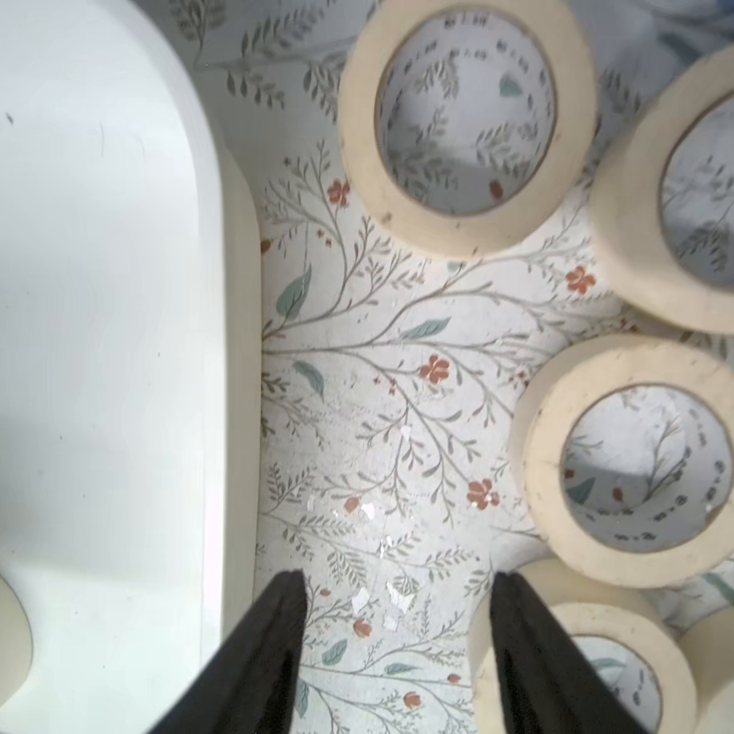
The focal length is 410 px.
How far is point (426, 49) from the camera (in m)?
0.212
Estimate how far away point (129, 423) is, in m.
0.258
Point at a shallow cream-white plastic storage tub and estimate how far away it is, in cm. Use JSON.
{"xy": [46, 268], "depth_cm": 24.9}
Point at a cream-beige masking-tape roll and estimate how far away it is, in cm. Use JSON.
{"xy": [466, 98], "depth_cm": 21.8}
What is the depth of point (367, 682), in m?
0.273
